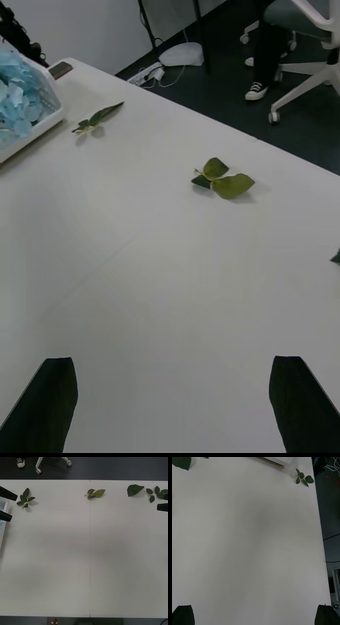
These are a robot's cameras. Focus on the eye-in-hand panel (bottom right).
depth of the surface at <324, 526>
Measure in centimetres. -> 184.7
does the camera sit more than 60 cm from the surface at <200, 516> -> nope
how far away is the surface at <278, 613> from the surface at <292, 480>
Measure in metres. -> 0.653
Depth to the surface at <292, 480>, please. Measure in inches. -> 29.0
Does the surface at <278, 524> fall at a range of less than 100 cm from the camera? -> yep
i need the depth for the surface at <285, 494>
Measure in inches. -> 26.0
